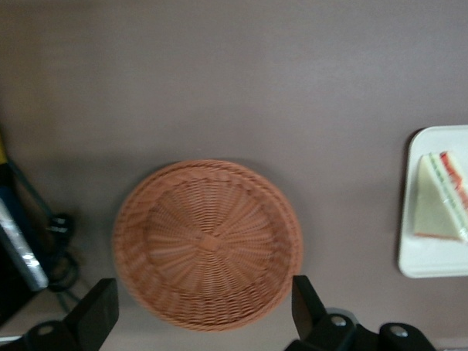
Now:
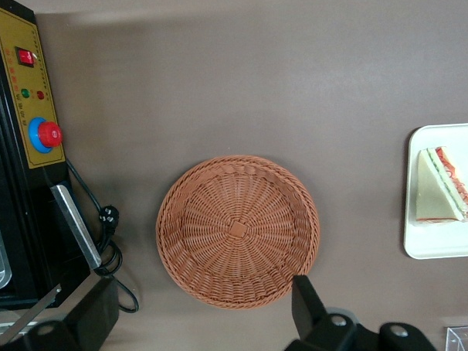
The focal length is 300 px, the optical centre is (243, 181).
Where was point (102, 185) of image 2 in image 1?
[52, 190]
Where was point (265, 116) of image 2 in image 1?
[241, 112]
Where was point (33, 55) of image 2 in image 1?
out of view
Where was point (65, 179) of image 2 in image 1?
[4, 185]
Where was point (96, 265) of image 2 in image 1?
[39, 285]
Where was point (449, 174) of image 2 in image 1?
[454, 185]
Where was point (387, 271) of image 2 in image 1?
[378, 289]
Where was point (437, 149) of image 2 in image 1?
[442, 154]
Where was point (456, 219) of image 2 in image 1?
[461, 239]
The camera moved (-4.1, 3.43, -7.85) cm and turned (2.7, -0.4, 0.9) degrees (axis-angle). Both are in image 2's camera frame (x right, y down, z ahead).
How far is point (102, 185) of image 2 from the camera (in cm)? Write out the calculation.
Match in image 1: (52, 190)
Lens distortion: small
Without the rotation = (52, 190) rotated by (-2.7, 0.4, -0.9) degrees = (55, 207)
Disparity in x = 55 − 102 = -47 px
Pixels from centre = 55 − 243 = -188 px
Depth = (focal length × move right − pixels from centre × move ahead) ÷ disparity = (300 × (-4.1) − (-188) × (-7.85)) ÷ (-47) = (-1230 − 1475.8) ÷ (-47) = -2705.8 ÷ (-47) = 57.6 cm
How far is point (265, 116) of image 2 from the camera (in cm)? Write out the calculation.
Match in image 1: (241, 112)
Lens distortion: small
Without the rotation = (241, 112) rotated by (-2.7, 0.4, -0.9) degrees = (242, 127)
Disparity in x = 242 − 265 = -23 px
Pixels from centre = 242 − 243 = -1 px
Depth = (focal length × move right − pixels from centre × move ahead) ÷ disparity = (300 × (-4.1) − (-1) × (-7.85)) ÷ (-23) = (-1230 − 7.85) ÷ (-23) = -1237.85 ÷ (-23) = 53.8 cm
